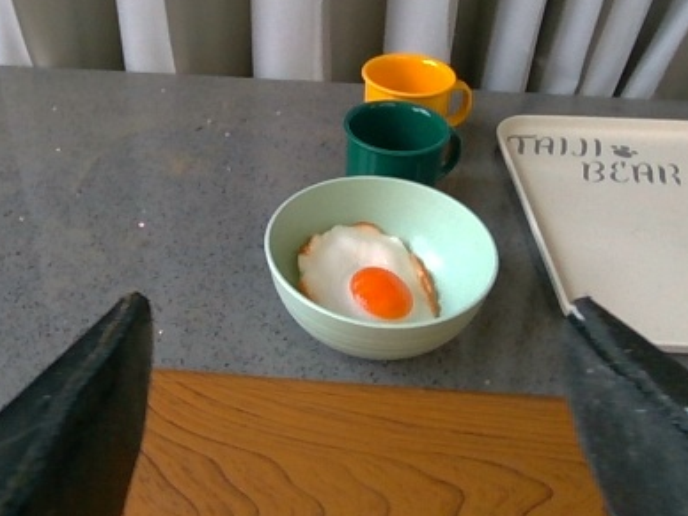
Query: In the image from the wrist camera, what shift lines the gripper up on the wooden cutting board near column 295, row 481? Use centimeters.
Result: Left: 0.5 cm, down: 21.2 cm
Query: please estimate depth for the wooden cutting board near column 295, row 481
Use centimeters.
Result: ~31.8 cm
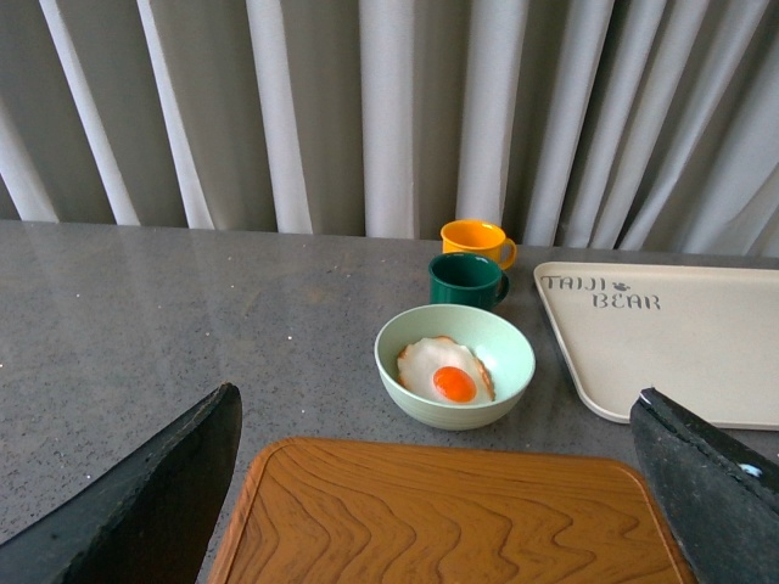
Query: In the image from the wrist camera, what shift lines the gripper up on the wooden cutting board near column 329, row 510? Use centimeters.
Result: Left: 4.8 cm, down: 21.0 cm
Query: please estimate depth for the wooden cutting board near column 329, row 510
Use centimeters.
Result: ~31.8 cm
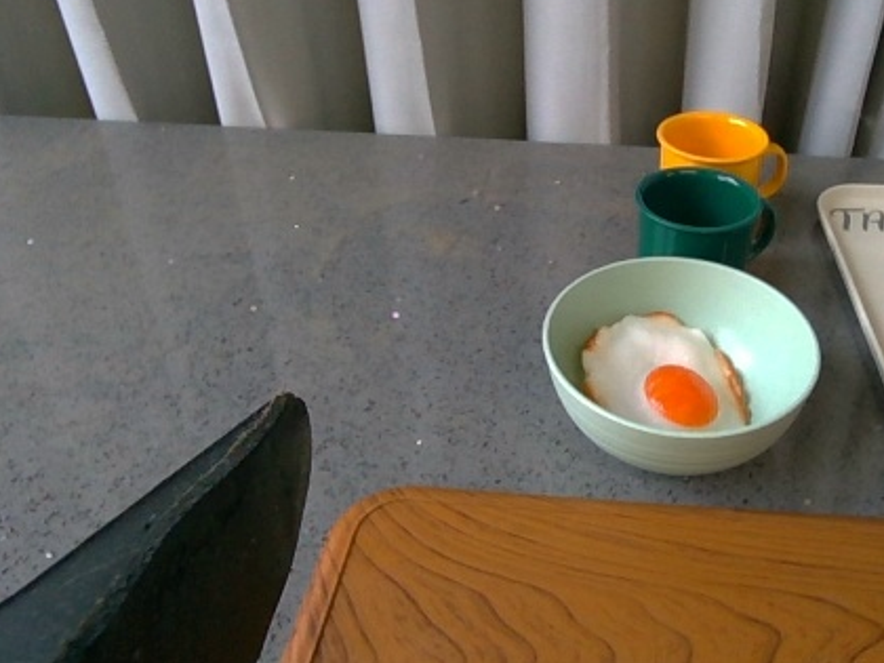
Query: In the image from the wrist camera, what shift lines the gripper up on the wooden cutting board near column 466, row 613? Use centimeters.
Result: Left: 4.6 cm, down: 21.0 cm
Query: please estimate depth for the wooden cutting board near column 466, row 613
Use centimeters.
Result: ~31.8 cm
